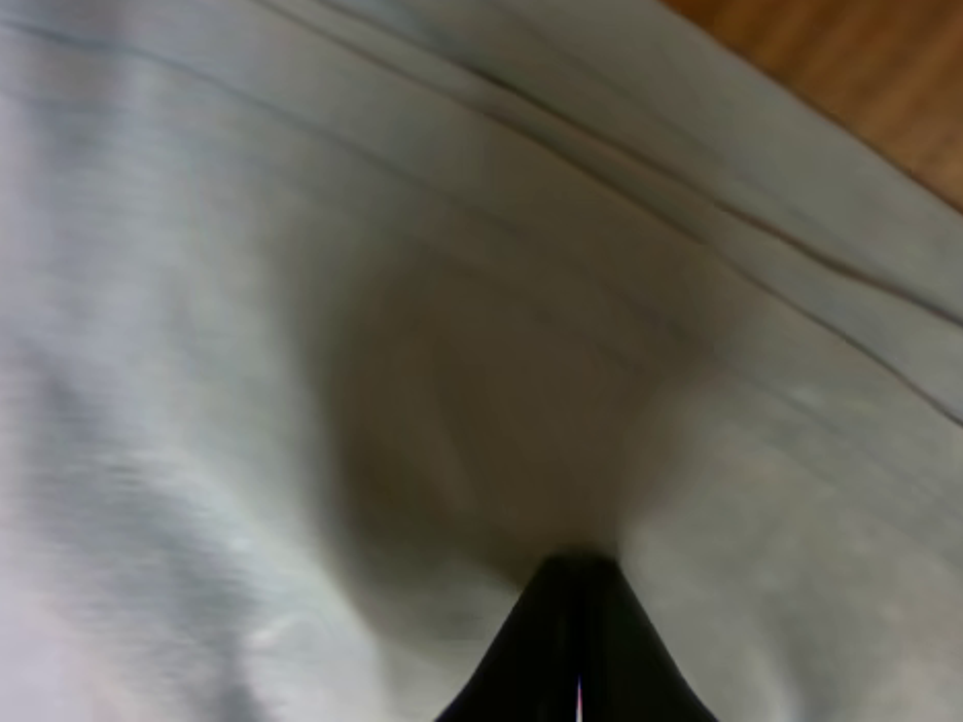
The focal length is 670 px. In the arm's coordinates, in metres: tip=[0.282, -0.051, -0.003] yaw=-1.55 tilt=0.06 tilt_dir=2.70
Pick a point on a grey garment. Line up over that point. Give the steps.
Grey garment: at (433, 291)
Where the gripper would land: (576, 559)
Error right in the image ~ -0.018 m
Error up in the image ~ 0.042 m
Image right, in the arm's axes = (cos(yaw), sin(yaw)) = (cos(-1.55), sin(-1.55)) = (0.021, -1.000)
Image up, in the arm's axes = (-sin(yaw), cos(yaw)) = (1.000, 0.021)
Move = error right * image right + error up * image up = -0.018 * (0.021, -1.000) + 0.042 * (1.000, 0.021) = (0.042, 0.019) m
Target = tip + move = (0.282, -0.051) + (0.042, 0.019) = (0.324, -0.032) m
Distance to move = sqrt(0.042**2 + 0.019**2) = 0.046 m
Lined up before the move (within 0.02 m)? 0.046 >= 0.02, so no
